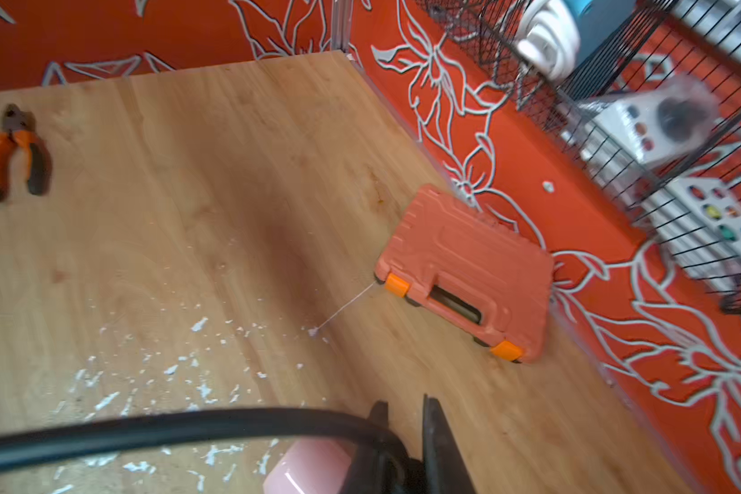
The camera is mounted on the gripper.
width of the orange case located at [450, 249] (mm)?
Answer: Best guess: 262mm.
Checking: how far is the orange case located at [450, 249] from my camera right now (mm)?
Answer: I'd estimate 477mm.
